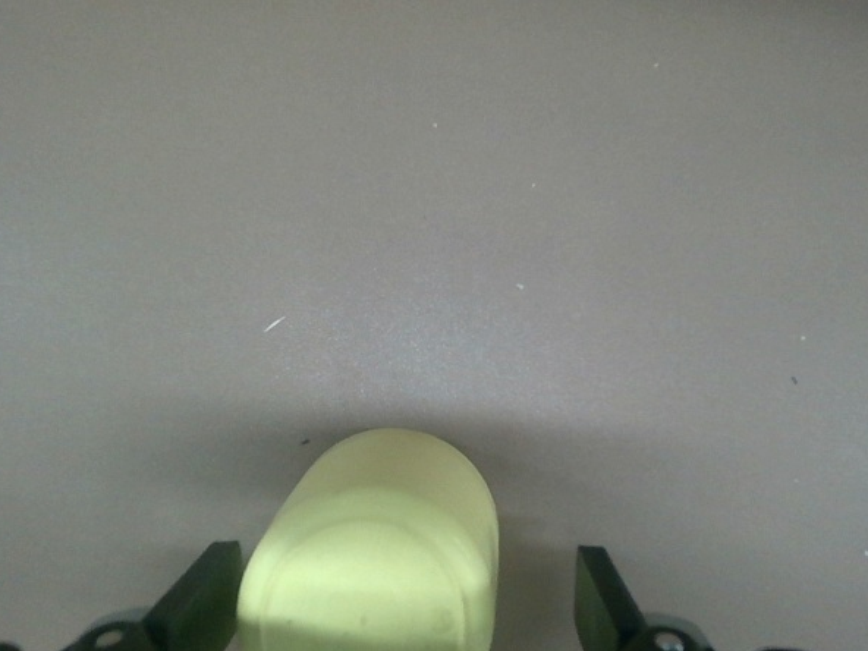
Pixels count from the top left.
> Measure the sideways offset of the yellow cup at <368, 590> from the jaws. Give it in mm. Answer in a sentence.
The left/right gap between the gripper fingers and the yellow cup at <368, 590> measures 7 millimetres left.
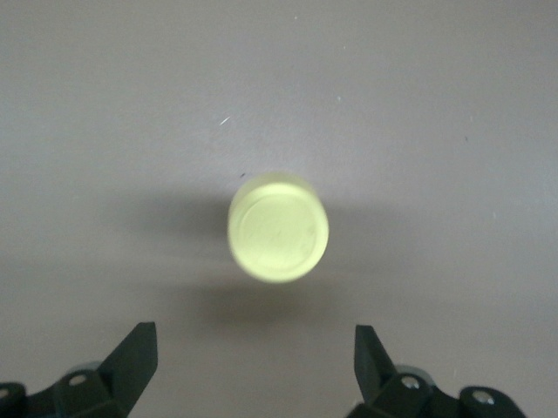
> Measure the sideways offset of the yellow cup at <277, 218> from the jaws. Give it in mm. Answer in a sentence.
The left/right gap between the gripper fingers and the yellow cup at <277, 218> measures 9 millimetres right.
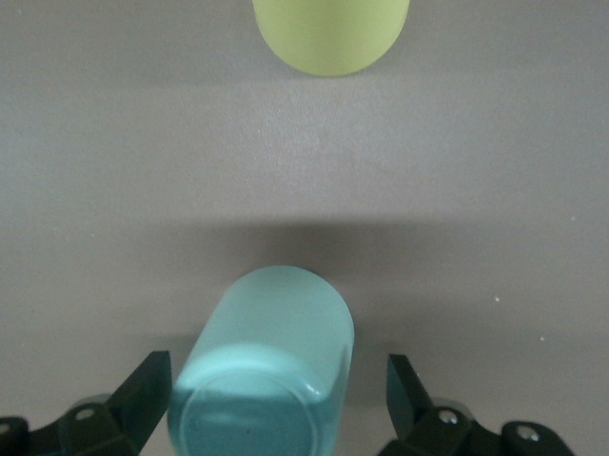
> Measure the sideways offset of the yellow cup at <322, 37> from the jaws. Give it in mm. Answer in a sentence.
The left/right gap between the gripper fingers and the yellow cup at <322, 37> measures 17 millimetres right.
